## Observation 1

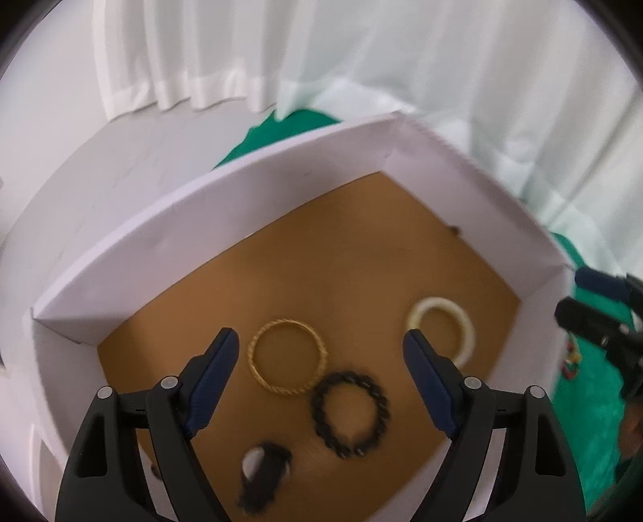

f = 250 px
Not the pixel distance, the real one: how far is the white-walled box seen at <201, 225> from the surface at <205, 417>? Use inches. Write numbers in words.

seven inches

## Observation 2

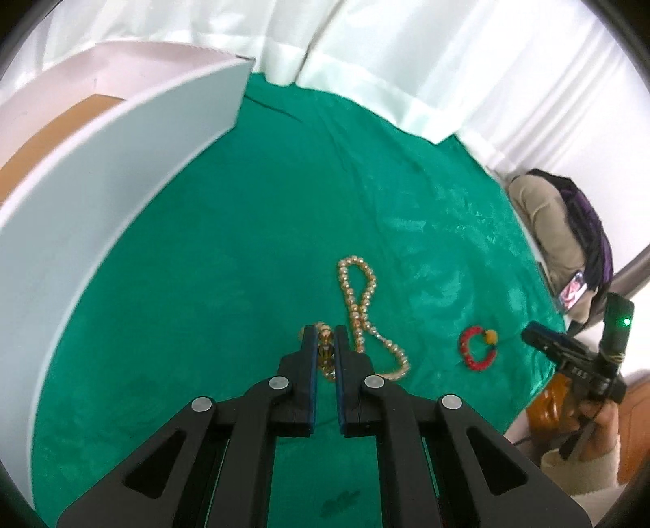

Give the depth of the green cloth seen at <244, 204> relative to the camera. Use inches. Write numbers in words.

eight inches

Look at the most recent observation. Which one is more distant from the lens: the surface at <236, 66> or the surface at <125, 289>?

the surface at <236, 66>

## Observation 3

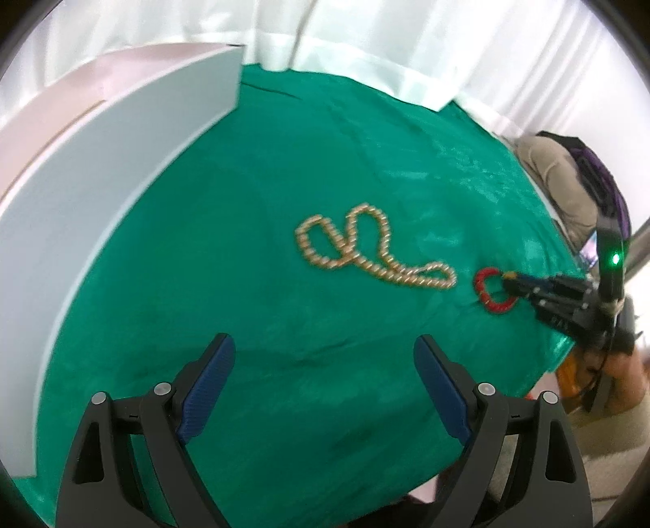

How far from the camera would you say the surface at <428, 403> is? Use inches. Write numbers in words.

six inches

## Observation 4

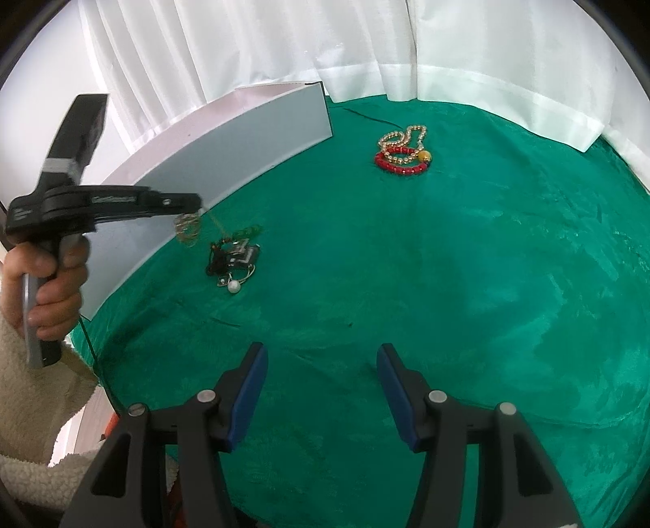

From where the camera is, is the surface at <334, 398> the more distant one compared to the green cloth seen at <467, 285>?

no

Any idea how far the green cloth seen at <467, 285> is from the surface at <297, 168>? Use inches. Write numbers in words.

ten inches

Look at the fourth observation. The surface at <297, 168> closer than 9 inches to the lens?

no

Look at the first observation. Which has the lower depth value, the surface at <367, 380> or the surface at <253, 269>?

the surface at <367, 380>

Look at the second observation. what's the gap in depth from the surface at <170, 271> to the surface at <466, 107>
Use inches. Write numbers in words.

thirteen inches

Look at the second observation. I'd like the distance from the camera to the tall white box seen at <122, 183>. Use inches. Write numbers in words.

five inches

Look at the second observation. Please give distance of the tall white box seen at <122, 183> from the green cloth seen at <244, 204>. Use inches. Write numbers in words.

four inches

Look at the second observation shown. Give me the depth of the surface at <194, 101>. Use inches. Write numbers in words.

six inches

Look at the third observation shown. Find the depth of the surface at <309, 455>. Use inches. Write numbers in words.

four inches

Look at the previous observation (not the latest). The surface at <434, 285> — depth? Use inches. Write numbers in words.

eight inches

